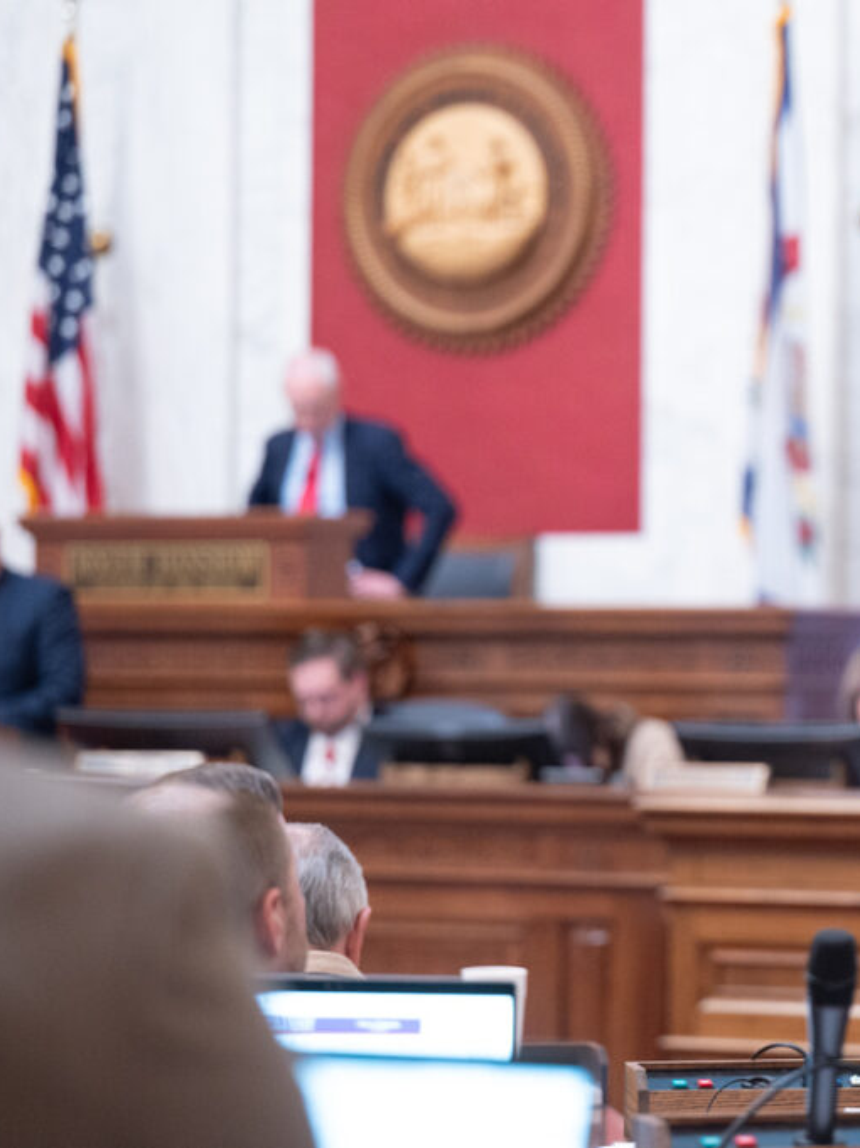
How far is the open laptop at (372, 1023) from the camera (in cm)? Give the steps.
Opposite edges: (262, 1012), (517, 1022)
True size: about 26.5 cm
Size in the image = sqrt((517 - 262)^2 + (1022 - 1012)^2) = 255 px
Focal length: about 4250 px
Depth = focal length * true size / size in the image = 4250 * 26.5 / 255 = 441.7 cm
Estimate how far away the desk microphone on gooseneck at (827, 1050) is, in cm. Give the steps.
Opposite edges: (836, 929), (818, 1144)
True size: about 17.2 cm
Size in the image = sqrt((836 - 818)^2 + (1144 - 929)^2) = 216 px
Depth = focal length * true size / size in the image = 4250 * 17.2 / 216 = 338.4 cm
